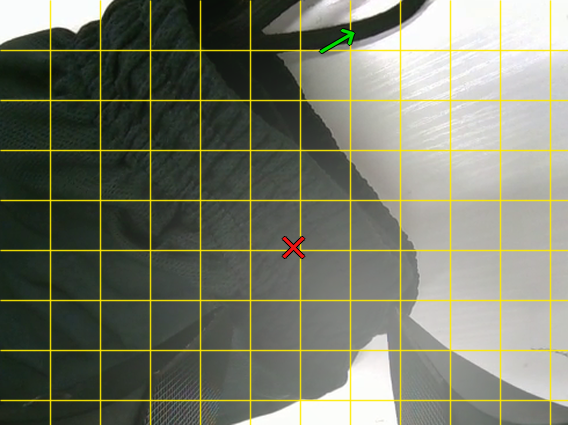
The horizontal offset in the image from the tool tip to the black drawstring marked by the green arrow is 15 millimetres right.
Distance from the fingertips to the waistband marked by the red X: 24 millimetres.
